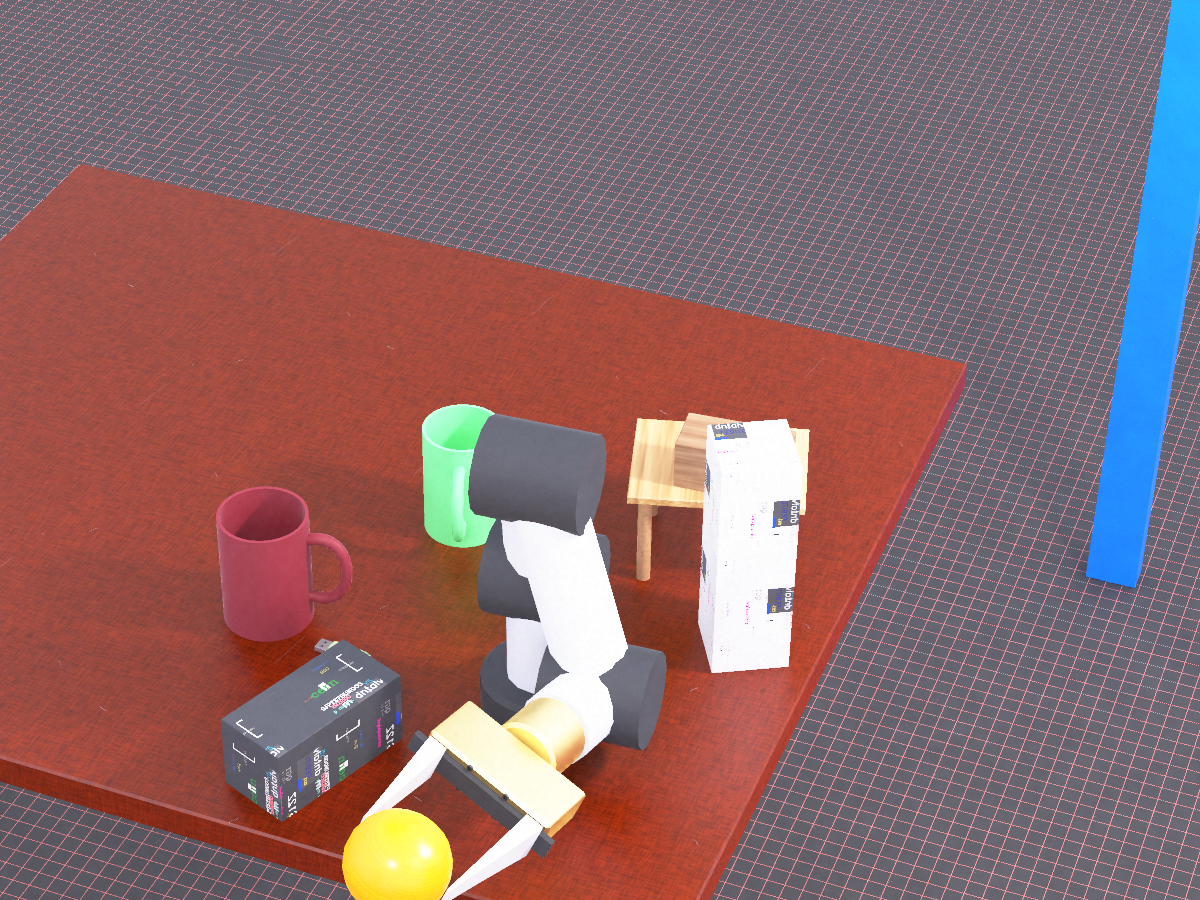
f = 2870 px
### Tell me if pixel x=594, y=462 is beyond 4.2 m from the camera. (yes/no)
no

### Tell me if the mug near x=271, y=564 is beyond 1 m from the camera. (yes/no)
yes

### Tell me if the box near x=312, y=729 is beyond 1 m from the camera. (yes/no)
yes

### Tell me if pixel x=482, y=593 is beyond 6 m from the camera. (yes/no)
no

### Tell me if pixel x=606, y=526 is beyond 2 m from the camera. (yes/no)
yes

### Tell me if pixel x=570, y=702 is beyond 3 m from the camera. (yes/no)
no

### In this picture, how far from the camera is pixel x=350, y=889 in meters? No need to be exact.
approximately 2.0 m

